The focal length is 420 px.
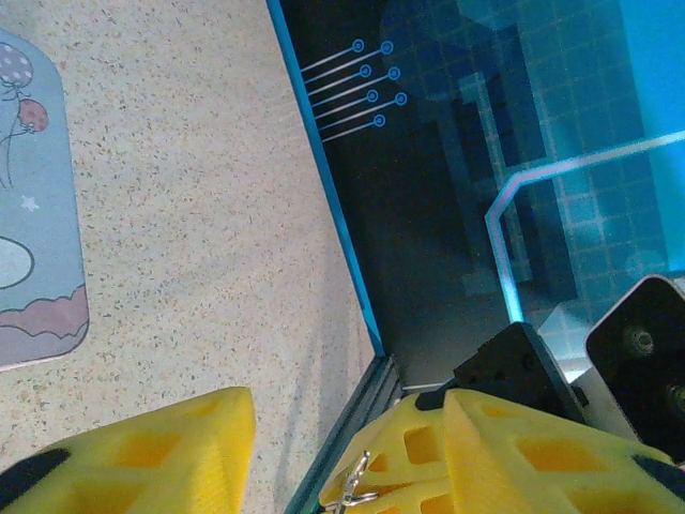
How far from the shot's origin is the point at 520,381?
0.159m

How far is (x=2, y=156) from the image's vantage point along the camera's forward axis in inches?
5.90

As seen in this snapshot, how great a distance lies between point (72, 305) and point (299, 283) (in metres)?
0.323

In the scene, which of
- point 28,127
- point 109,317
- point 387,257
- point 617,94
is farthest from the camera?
point 387,257

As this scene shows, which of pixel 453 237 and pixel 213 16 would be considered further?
pixel 453 237

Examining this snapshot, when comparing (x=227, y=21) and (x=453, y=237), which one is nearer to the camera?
(x=227, y=21)

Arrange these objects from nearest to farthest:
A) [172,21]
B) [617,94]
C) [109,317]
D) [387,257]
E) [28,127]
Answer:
[28,127]
[109,317]
[172,21]
[617,94]
[387,257]

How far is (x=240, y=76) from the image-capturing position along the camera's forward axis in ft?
1.507

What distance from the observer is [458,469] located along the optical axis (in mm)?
83

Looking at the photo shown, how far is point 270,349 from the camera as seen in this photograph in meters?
0.399

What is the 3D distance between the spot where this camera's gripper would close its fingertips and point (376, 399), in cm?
53.0

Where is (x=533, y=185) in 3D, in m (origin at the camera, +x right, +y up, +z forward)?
(0.263, 0.097, 0.571)

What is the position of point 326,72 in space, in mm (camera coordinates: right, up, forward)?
(-23, 280, 631)

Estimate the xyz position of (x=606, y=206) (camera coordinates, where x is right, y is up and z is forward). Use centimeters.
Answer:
(35.1, 6.7, 54.9)

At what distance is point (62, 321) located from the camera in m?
0.157

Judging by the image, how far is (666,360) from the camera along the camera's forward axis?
0.392 ft

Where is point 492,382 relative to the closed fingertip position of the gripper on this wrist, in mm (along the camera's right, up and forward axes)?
(58, -15, 69)

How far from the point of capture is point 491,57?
0.552 meters

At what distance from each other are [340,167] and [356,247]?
13.0 cm

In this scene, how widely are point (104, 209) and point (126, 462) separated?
24.3 cm

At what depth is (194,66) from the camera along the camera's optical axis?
38.9 cm

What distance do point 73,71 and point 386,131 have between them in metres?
0.431

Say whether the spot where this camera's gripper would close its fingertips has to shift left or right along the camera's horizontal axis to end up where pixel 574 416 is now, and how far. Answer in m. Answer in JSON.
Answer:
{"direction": "right", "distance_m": 0.081}

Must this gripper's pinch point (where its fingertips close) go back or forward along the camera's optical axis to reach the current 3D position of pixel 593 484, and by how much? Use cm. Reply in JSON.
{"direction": "back", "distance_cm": 3.7}

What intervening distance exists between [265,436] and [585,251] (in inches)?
18.93

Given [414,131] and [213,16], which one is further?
[414,131]

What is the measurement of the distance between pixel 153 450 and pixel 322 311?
44.6cm
